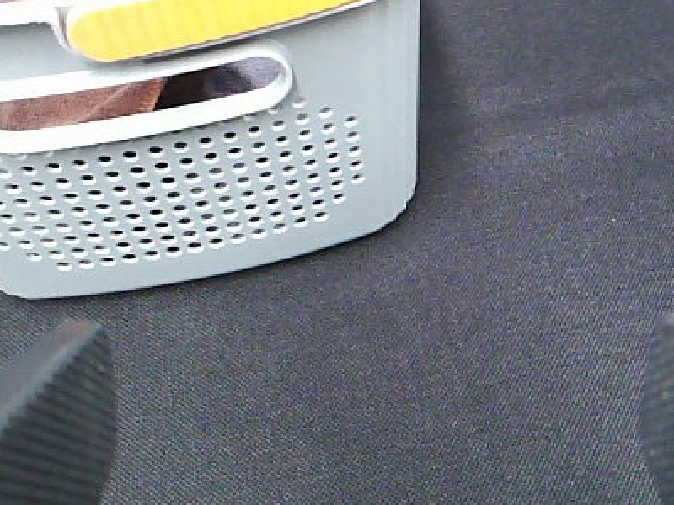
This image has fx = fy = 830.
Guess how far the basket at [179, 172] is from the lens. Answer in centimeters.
about 35.8 centimetres

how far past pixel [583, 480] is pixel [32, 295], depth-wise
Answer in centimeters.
about 6.6 centimetres

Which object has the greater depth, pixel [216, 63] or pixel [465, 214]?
pixel [465, 214]

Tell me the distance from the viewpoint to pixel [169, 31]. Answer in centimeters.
about 27.6 centimetres

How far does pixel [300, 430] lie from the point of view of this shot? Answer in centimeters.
about 38.9 centimetres

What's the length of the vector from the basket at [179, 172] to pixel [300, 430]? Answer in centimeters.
about 12.9 centimetres

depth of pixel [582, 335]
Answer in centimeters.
about 39.9 centimetres

